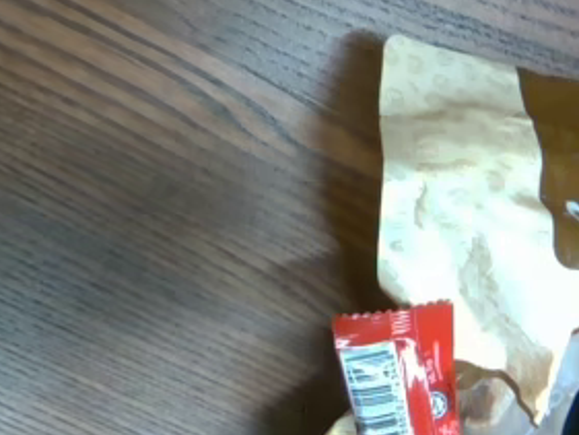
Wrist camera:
Do you think point (481,254) or point (106,392) is closer to the camera?
Point (481,254).
what's the real distance point (557,71) to point (353,242)
3.4 inches.
How far does point (147,310) lie from the point of view of this shot?
8.9 inches.
i need the depth for point (557,71)
9.2 inches.
Point (481,254) and point (153,73): distance?
4.4 inches.
Distance between point (106,392) and point (147,310) please
1.4 inches.
Compute the depth of point (153,73) in camera coordinates.
8.1 inches.
